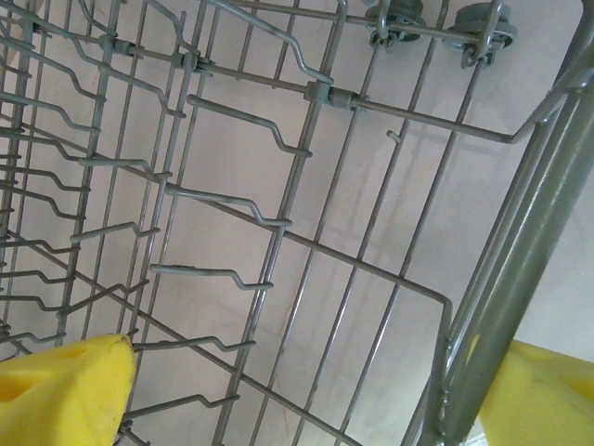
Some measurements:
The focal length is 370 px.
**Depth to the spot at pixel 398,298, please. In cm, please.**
About 23.8 centimeters from the camera.

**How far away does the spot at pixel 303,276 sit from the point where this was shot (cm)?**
That's 26.4 centimeters.

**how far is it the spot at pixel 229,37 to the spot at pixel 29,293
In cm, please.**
My estimate is 34.0 centimeters.

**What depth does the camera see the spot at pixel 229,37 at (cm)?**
Looks like 28.1 centimeters.

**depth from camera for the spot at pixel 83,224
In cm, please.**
Close to 32.2 centimeters.

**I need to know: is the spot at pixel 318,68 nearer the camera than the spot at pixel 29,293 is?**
yes

